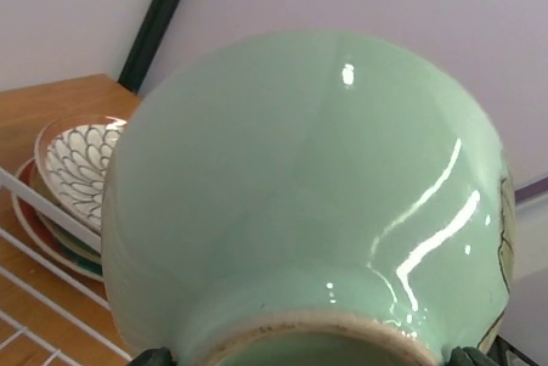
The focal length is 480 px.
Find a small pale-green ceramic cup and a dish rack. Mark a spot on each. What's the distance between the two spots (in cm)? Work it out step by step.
Small pale-green ceramic cup: pixel (309, 203), depth ≈ 9.0 cm
Dish rack: pixel (17, 339), depth ≈ 36.0 cm
Offset in the image plane ≈ 24.1 cm
Depth offset = 36.0 − 9.0 = 27.0 cm
Straight-line distance = √(offset in the image plane² + depth offset²) = √(24.1² + 27.0²) = 36.2 cm
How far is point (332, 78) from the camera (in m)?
0.101
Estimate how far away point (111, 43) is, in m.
0.731
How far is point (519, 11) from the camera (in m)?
0.641
